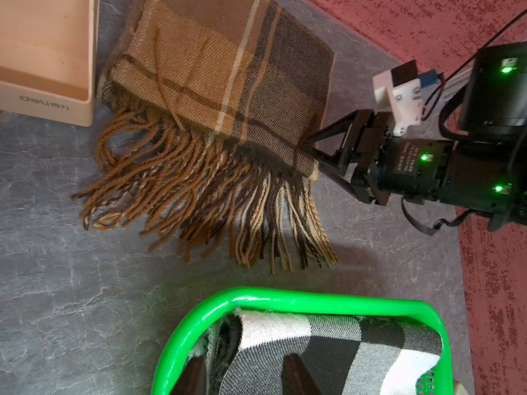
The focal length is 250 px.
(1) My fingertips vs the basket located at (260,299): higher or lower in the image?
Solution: The fingertips are lower in the image.
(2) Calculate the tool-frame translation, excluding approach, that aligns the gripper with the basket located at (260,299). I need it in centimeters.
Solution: Move 1.3 centimeters to the right and 5.4 centimeters down.
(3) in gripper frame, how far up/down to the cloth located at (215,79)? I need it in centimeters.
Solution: The TCP, moving up or down in the tool frame to center on the cloth located at (215,79), needs to go 9.5 centimeters up.
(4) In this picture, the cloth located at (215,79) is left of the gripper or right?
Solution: Left, as far as I can tell.
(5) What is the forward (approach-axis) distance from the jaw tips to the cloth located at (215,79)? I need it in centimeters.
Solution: 26.3 centimeters forward.
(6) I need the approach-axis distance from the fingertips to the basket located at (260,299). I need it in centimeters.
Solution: Approx. 9.2 centimeters.
